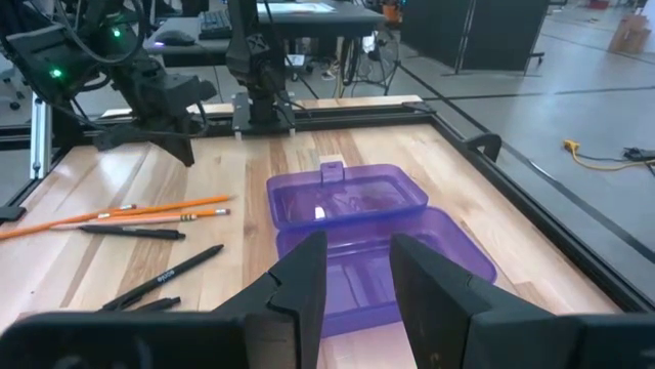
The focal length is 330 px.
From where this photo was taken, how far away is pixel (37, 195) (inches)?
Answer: Pixel (37, 195) sits about 19.6 inches away.
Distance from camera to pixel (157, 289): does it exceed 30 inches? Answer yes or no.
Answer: No
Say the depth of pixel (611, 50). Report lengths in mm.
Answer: Depth: 5011 millimetres.
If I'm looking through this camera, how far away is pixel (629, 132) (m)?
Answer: It's 2.828 metres away.
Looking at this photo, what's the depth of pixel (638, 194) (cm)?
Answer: About 211.6 centimetres.
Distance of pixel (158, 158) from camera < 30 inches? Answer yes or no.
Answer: Yes
